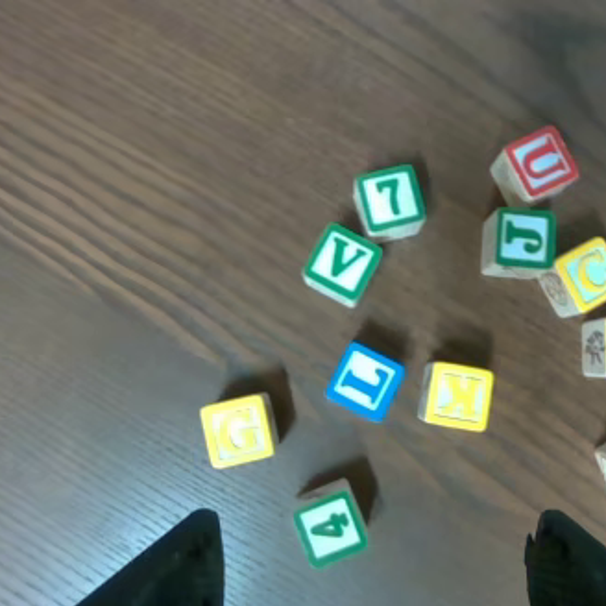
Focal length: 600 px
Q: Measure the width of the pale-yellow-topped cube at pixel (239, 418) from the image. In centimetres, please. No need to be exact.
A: A gripper closing on the pale-yellow-topped cube at pixel (239, 418) needs an opening of about 3cm.
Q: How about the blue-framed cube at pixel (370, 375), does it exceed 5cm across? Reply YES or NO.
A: NO
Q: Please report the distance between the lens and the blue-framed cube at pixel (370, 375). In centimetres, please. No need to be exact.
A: The blue-framed cube at pixel (370, 375) sits 29cm from the camera.
